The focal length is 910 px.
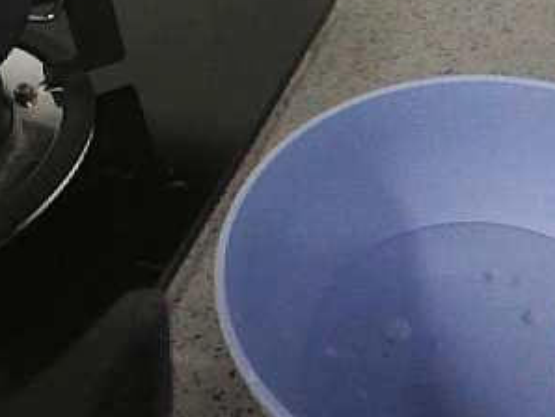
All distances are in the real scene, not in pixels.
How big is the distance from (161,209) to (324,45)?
12.8cm

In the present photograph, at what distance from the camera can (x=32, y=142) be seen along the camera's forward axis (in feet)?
1.29

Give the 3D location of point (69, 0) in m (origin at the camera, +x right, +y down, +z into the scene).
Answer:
(-0.088, -0.088, 0.391)

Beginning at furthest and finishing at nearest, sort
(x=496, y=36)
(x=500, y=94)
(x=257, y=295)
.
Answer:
(x=496, y=36), (x=500, y=94), (x=257, y=295)

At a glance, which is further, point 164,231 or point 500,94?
point 164,231

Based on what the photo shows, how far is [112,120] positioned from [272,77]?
0.243 feet

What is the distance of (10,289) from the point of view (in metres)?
0.35

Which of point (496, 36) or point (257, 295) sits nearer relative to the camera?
point (257, 295)

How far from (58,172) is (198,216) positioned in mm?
62

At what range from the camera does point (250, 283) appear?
0.887 feet

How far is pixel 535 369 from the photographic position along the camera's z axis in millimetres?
290

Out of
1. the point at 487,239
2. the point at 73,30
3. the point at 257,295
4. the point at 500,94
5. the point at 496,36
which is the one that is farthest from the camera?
the point at 496,36

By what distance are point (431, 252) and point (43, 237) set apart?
0.493 feet

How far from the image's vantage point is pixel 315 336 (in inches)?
11.81

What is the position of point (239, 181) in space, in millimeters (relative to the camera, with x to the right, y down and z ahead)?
(-16, -11, 381)

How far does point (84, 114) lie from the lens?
405mm

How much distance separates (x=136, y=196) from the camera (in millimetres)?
378

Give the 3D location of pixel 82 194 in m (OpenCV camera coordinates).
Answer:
(-0.078, -0.006, 0.382)

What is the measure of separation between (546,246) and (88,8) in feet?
0.72

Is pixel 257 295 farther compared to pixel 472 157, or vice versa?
pixel 472 157

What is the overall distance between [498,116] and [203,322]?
12.7 centimetres

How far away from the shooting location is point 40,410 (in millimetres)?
89

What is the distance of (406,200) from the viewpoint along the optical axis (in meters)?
0.32
